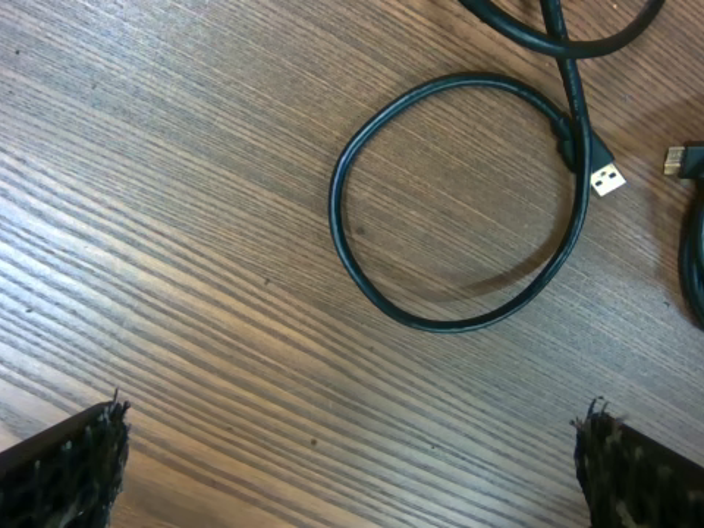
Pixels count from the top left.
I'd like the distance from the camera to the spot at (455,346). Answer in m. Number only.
0.229

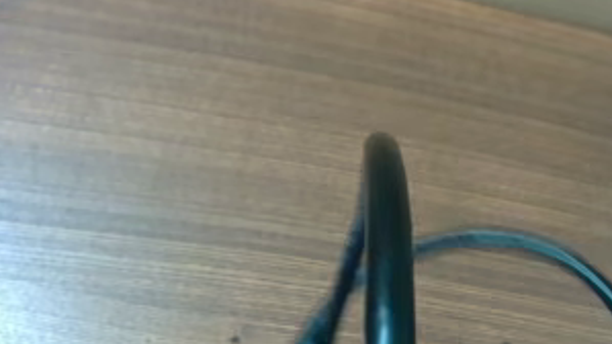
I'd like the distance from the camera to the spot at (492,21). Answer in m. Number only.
0.513

